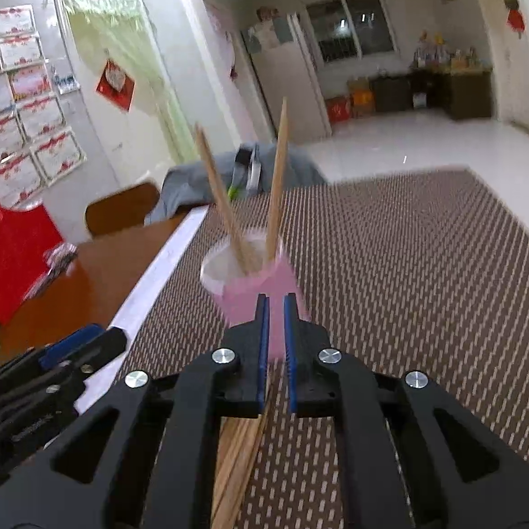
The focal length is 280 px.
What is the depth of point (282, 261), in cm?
23.3
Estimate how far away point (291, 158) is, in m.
0.662
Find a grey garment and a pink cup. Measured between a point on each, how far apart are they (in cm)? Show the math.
Grey garment: at (185, 185), depth: about 76.4 cm
Pink cup: at (235, 292), depth: about 22.4 cm
Gap in the image plane: about 28.7 cm
Depth gap = 76.4 - 22.4 = 54.0 cm
Total distance = sqrt(gap in the image plane^2 + depth gap^2) = sqrt(28.7^2 + 54.0^2) = 61.2 cm
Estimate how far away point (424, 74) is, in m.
3.388
